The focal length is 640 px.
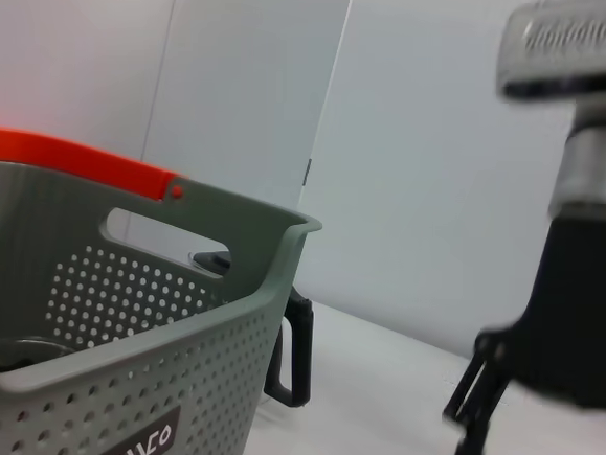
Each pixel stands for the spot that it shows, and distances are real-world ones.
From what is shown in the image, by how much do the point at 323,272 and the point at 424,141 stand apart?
254mm

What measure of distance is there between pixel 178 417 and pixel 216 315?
0.050 m

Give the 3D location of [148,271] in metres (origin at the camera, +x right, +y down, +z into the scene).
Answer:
(-0.116, 0.033, 0.480)

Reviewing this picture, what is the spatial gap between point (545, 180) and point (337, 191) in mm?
297

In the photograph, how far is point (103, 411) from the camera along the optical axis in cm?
23.3

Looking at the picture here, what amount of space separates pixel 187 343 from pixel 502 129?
715 millimetres

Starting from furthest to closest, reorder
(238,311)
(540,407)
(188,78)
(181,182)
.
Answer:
(540,407), (188,78), (181,182), (238,311)

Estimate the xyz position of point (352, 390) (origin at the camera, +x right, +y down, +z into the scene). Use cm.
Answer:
(5.2, 17.3, 67.7)

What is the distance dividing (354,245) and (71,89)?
1.796 feet

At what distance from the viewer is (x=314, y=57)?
2.995 feet

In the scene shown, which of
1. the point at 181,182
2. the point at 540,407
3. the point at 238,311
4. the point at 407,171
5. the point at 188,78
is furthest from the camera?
the point at 407,171

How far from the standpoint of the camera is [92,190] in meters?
0.486

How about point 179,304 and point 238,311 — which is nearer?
point 238,311

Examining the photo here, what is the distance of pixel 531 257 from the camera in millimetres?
884

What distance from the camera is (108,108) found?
1.855 feet

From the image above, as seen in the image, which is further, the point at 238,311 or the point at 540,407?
the point at 540,407

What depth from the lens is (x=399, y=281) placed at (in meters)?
0.957

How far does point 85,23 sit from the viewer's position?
1.691 feet

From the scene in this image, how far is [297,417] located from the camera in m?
0.578

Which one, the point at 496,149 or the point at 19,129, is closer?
the point at 19,129

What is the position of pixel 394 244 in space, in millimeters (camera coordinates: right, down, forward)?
(136, 25, 956)

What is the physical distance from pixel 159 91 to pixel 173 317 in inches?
10.05

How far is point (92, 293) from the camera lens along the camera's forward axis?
1.611 ft
